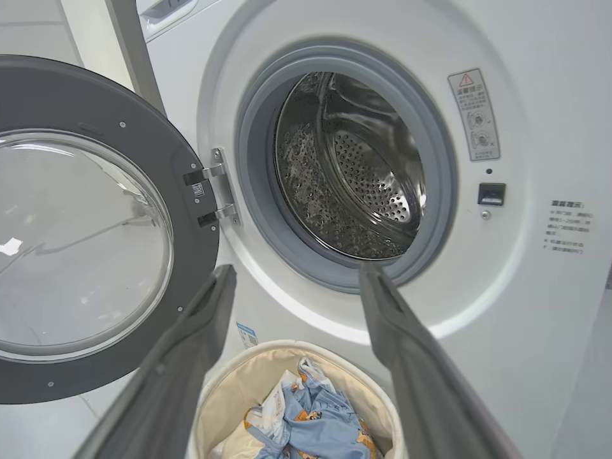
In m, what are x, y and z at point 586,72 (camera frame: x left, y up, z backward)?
(-0.200, 0.112, -0.219)

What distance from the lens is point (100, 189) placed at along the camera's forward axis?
0.411 m

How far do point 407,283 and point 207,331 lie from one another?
374 millimetres

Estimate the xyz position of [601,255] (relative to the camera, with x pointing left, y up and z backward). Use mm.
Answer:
(-245, -22, -259)

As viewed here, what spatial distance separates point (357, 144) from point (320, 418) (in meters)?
0.582

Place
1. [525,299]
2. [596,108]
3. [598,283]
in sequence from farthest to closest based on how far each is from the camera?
[525,299]
[598,283]
[596,108]

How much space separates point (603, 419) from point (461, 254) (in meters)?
0.510

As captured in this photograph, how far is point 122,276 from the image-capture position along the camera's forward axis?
0.454 metres

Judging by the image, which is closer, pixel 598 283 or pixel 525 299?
pixel 598 283

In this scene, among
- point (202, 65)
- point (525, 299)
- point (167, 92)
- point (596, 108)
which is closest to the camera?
point (596, 108)

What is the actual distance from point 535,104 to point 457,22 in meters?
0.093

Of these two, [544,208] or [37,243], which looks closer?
[544,208]

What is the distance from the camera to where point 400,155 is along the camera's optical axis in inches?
28.13

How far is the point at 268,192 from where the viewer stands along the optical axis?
54.4cm

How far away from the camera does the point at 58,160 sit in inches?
14.69

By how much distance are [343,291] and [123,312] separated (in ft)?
1.105

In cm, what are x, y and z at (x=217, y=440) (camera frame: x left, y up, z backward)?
(13.9, -33.0, -48.3)

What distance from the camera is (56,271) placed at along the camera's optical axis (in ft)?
1.324

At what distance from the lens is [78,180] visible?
1.285 feet

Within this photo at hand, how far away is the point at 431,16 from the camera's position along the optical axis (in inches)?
10.68

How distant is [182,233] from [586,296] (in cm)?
50.1

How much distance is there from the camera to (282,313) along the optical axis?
0.589 metres
